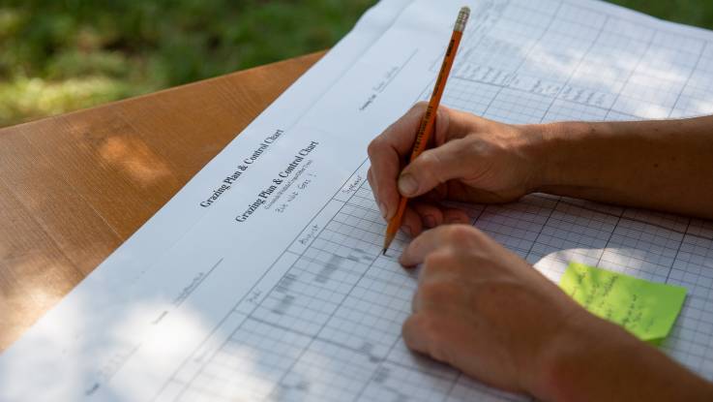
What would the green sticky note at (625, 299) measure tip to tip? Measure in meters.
It comes to about 0.08 m.
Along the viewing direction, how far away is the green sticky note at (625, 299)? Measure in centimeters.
Roughly 85 cm.
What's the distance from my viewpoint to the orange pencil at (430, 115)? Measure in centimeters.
Somewhere near 91 cm.
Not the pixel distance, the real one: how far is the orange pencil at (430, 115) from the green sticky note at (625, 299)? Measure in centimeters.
Straight line: 19 cm.
